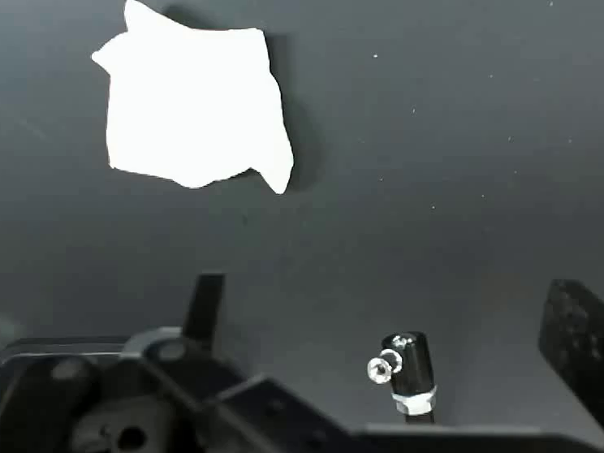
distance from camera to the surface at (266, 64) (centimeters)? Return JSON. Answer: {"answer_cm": 55.6}
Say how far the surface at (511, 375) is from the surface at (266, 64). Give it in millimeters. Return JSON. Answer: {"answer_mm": 404}
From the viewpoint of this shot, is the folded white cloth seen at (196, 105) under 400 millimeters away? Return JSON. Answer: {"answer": false}
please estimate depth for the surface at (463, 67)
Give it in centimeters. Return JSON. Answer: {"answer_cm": 52.4}
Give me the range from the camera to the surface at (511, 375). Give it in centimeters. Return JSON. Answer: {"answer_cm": 63.1}
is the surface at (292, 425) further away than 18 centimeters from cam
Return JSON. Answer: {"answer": false}
